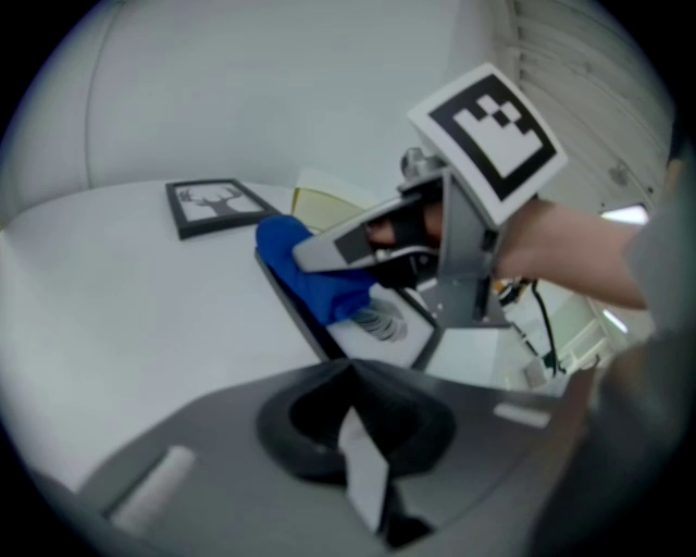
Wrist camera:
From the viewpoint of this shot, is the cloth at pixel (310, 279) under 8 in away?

yes

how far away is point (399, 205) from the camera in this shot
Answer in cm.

9.7 cm

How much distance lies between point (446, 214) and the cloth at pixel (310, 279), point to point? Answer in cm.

11.2 cm

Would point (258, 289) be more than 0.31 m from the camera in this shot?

no

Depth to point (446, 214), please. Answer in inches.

3.2 in

